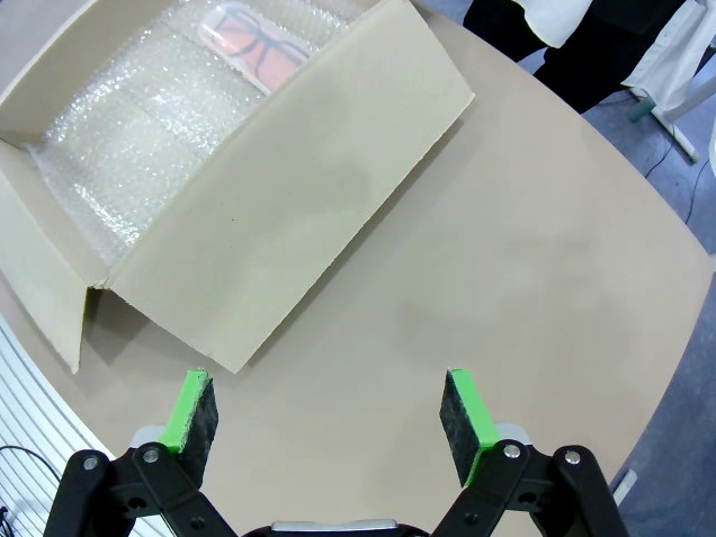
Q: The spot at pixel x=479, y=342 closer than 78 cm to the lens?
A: yes
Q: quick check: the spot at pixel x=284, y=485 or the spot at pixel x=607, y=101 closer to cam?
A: spot at pixel x=284, y=485
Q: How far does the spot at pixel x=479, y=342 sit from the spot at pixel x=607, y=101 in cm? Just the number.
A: 153.3
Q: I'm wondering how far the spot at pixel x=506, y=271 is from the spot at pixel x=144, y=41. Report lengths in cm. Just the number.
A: 46.7
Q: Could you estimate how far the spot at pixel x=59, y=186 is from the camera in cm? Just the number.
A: 32.7
